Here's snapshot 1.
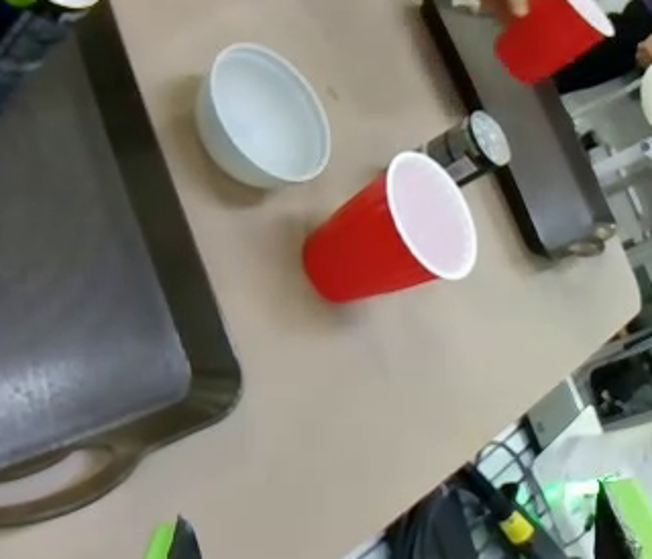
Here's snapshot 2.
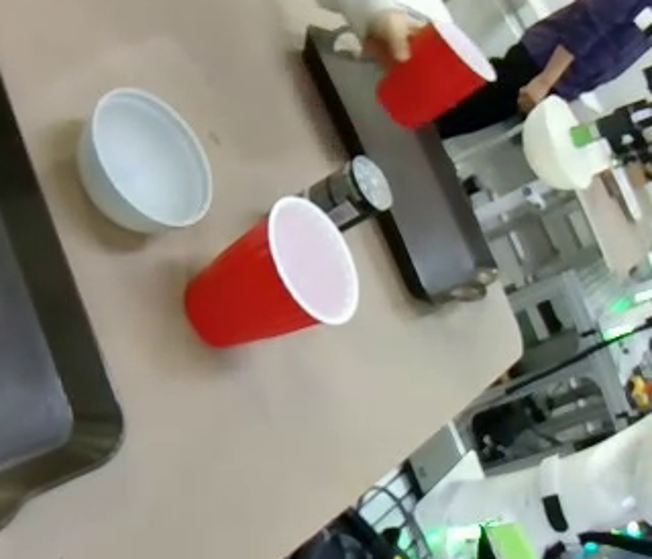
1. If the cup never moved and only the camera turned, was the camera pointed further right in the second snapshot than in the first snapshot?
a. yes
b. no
a. yes
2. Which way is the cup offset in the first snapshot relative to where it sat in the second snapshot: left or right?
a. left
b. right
b. right
